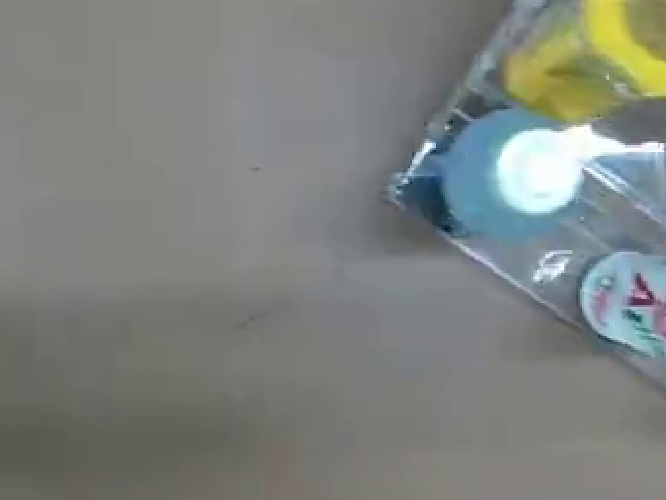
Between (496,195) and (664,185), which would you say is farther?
(664,185)

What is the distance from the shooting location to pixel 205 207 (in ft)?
1.933

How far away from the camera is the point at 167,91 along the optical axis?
1.922 ft

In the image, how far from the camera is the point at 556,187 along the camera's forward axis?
372 millimetres

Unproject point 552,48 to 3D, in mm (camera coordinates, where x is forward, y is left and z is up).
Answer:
(396, -107, 98)

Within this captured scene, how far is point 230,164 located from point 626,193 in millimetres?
282

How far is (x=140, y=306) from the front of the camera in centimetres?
59.1

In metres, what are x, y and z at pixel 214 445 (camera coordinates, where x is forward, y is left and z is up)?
(0.595, 0.091, -0.149)

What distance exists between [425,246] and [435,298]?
0.128 ft

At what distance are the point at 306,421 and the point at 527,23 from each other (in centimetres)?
32.1

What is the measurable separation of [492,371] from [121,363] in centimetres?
28.0

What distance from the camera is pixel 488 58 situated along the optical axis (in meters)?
0.503

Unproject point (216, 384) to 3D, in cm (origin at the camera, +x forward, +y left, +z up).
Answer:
(59.4, 8.8, -10.2)

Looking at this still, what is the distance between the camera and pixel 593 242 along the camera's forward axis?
0.591 m

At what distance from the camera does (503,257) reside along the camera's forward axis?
0.591m

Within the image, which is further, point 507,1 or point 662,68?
point 507,1

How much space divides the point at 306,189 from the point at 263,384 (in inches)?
5.87

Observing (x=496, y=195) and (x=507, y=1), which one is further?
(x=507, y=1)

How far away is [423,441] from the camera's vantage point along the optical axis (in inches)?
23.54

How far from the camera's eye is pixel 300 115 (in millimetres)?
588

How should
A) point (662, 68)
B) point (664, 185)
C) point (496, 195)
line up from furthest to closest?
point (664, 185) > point (496, 195) > point (662, 68)

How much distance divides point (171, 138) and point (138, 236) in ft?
0.249

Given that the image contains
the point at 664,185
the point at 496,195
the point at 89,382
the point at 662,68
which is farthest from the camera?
the point at 89,382
